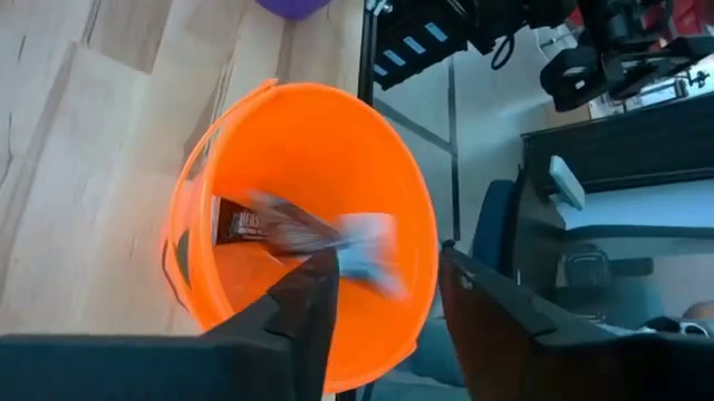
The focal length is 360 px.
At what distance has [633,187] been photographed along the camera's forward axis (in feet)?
7.912

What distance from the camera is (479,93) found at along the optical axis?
277.5 cm

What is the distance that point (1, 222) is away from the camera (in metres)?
0.177

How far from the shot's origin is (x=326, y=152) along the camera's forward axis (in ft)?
0.749

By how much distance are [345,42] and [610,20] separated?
1.085 feet

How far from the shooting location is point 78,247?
19.7 cm

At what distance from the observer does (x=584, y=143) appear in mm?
2830

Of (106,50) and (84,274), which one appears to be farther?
(106,50)

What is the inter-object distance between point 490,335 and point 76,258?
0.718 feet

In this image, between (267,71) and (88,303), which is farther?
(267,71)

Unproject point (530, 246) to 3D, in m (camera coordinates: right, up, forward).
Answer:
(0.600, -0.151, 1.265)

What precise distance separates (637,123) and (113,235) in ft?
10.783

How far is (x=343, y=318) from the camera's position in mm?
214

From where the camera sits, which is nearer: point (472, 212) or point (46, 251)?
point (46, 251)

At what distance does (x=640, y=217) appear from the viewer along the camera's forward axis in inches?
90.62

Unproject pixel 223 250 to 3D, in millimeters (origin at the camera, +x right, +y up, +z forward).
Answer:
(-93, -32, 248)

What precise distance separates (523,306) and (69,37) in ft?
0.896
